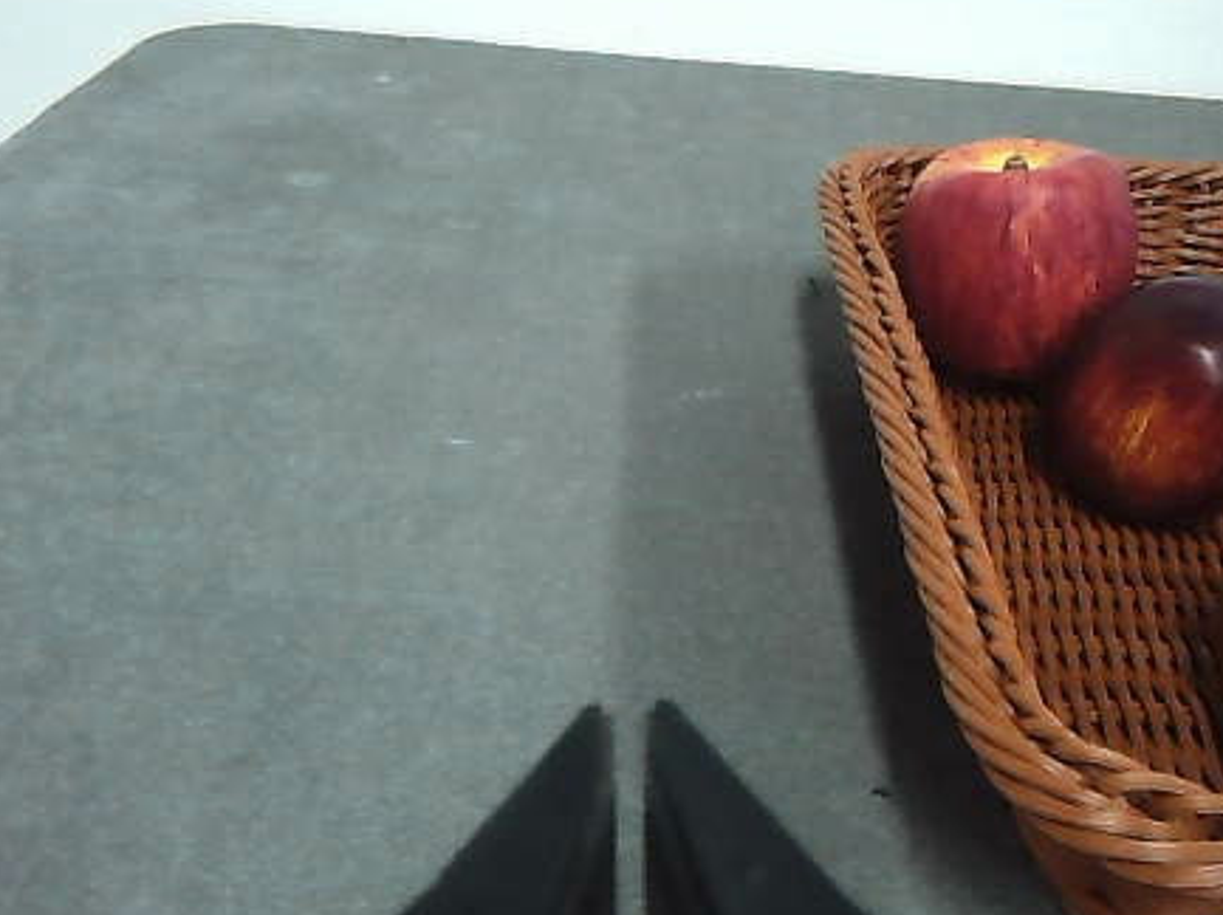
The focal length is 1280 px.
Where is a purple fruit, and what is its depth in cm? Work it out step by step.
Location: (1173, 393)
Edges: (1174, 278), (1174, 521)
Apparent size = 521 - 278 = 243 px
Physical size ~ 6.3 cm
Distance from the camera = focal length * physical size / apparent size = 1280 * 6.3 / 243 = 33.2 cm
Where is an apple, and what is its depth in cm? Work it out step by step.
Location: (1012, 255)
Edges: (1018, 139), (1018, 379)
Apparent size = 379 - 139 = 240 px
Physical size ~ 7.1 cm
Distance from the camera = focal length * physical size / apparent size = 1280 * 7.1 / 240 = 37.9 cm
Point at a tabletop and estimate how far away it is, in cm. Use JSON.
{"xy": [218, 549], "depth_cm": 32.8}
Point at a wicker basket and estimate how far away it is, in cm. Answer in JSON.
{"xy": [950, 574], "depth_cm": 23.8}
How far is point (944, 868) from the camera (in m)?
0.256
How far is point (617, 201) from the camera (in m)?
0.537
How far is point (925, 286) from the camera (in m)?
0.381
